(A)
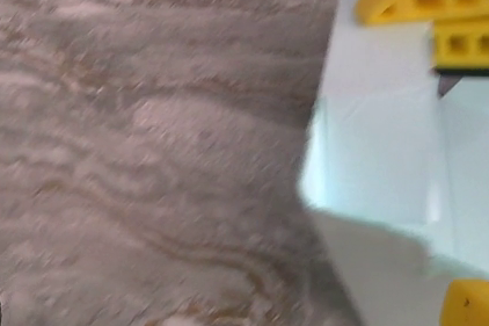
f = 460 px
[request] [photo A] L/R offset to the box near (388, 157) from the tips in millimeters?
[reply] 55 mm to the right
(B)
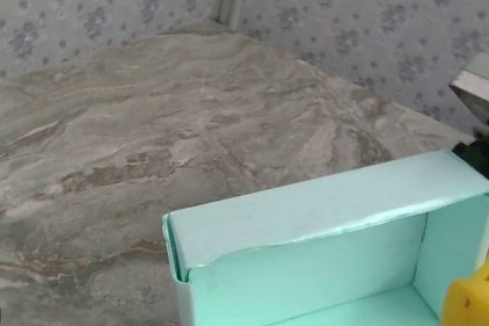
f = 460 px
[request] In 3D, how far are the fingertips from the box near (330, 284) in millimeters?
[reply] 179 mm
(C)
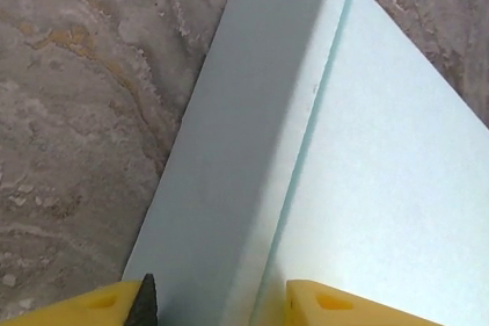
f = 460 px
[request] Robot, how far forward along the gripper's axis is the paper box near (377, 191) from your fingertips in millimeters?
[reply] 27 mm
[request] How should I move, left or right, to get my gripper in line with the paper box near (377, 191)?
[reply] right
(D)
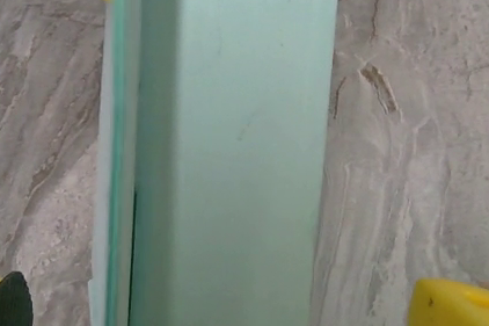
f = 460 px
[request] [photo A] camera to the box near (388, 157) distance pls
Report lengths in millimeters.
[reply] 144 mm
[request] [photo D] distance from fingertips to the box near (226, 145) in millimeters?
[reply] 37 mm
